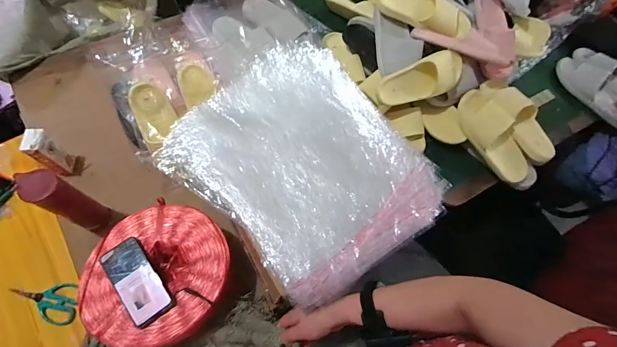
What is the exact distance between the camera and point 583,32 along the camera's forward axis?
48.52 inches

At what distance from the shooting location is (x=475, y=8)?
102.6 centimetres

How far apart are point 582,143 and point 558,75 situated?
294 millimetres

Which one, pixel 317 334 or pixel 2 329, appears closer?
pixel 317 334

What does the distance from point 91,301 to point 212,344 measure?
254mm

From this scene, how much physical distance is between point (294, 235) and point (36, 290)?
649 millimetres

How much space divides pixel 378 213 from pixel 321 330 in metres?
0.219

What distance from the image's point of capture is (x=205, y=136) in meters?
0.604

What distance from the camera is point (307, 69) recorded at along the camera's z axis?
0.681 m

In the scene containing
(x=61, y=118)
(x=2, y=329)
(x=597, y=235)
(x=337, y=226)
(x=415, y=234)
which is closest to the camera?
(x=337, y=226)

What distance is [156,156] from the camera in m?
0.585

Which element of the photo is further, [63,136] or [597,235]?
[597,235]

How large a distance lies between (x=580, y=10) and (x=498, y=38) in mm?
617

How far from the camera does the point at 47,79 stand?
0.977 m

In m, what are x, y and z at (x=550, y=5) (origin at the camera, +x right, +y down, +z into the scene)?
(1.030, -0.714, 1.410)

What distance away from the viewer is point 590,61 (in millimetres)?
1206

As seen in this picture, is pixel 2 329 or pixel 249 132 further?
pixel 2 329

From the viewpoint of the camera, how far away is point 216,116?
627mm

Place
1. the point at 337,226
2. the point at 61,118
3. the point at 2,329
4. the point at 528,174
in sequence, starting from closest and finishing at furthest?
the point at 337,226
the point at 2,329
the point at 61,118
the point at 528,174

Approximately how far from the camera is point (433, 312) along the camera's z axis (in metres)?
0.472

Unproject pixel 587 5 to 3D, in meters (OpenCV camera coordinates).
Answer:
(1.047, -0.629, 1.245)

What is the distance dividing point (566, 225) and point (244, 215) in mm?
1346

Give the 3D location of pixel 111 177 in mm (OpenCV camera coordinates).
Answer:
(-565, 12, 950)
